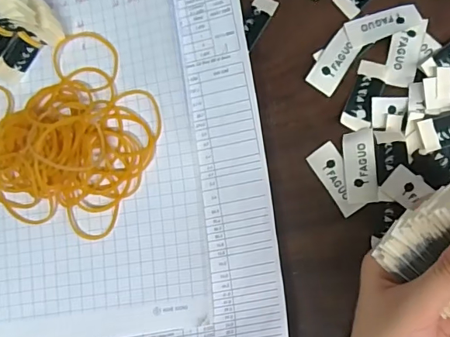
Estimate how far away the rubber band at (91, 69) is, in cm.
29.9
